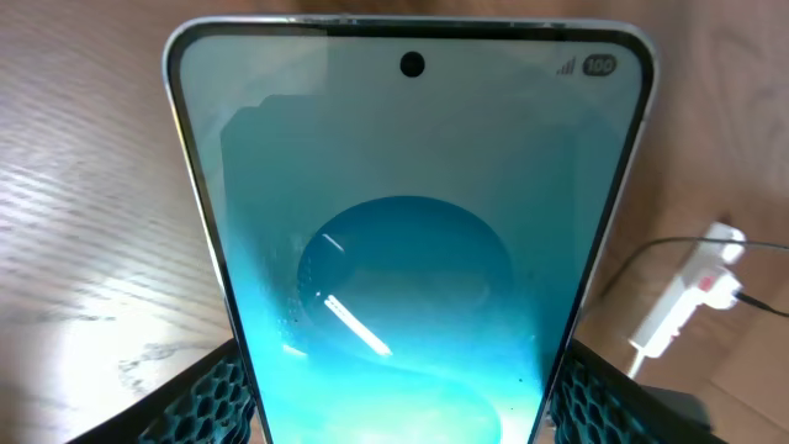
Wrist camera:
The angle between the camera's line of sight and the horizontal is 53°.
